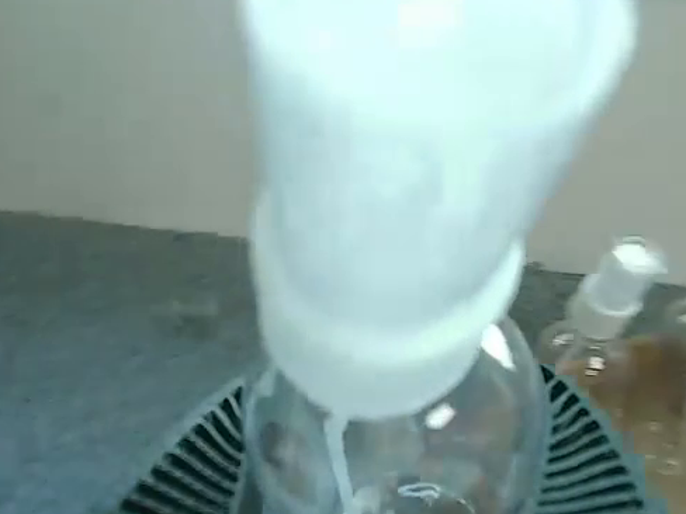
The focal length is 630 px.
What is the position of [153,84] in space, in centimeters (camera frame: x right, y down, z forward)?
(-14.8, -13.5, 50.3)

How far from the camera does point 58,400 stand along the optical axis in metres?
0.387

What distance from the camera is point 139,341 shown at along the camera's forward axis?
17.02 inches

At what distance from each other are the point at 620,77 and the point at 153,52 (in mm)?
336

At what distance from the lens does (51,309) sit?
46.9cm

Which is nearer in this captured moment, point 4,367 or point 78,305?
point 4,367

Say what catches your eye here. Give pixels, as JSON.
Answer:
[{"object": "clear held bottle", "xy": [394, 489]}]

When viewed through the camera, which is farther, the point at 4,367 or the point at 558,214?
the point at 558,214

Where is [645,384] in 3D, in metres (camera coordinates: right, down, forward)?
(0.160, 0.067, 0.329)

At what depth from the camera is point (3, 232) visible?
57.5cm

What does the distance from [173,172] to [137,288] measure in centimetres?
10.8

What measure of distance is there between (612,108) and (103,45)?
378mm

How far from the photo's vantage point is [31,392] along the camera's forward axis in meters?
0.395

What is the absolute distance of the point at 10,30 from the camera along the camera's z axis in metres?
0.517

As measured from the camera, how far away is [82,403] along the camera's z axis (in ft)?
1.259

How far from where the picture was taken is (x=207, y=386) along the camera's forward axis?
390 mm

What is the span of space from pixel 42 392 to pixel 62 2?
0.294 m

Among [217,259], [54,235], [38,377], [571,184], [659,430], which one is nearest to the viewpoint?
[659,430]
